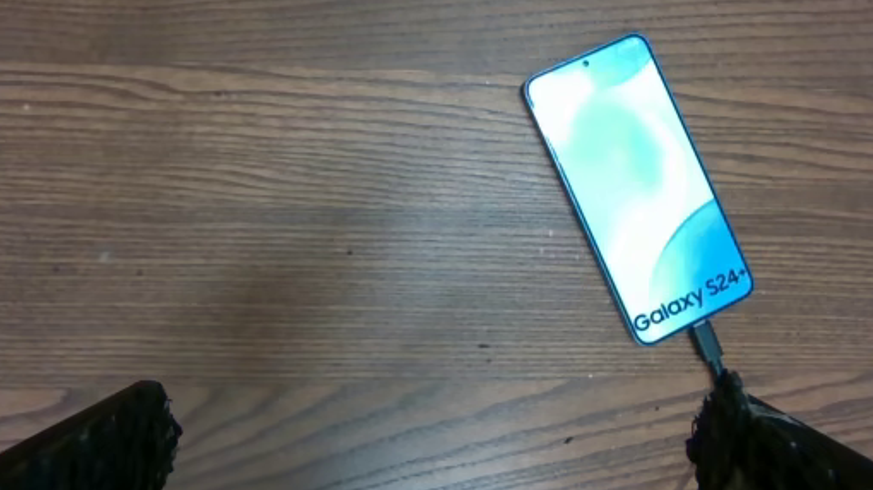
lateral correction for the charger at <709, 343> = right
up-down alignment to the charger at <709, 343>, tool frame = down: 0.12 metres
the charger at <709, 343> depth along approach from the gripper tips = 0.17 metres
